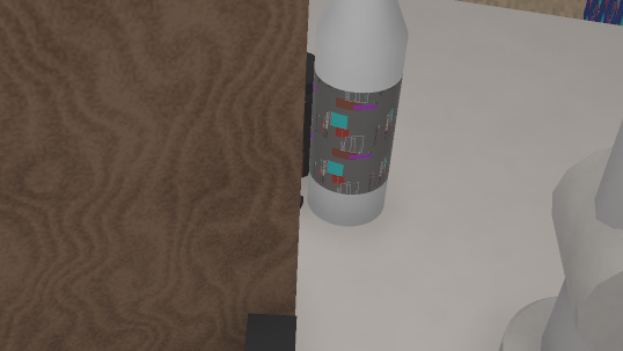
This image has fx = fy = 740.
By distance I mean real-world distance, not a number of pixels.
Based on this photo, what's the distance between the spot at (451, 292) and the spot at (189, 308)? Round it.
0.24 meters

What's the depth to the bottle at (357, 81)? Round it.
0.60 meters

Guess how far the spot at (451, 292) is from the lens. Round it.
0.65 meters

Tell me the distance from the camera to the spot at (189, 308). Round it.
0.52 meters

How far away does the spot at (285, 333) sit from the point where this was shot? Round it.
0.54 meters

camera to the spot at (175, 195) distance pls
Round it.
0.45 meters

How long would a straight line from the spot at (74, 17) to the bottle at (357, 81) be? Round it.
0.29 meters

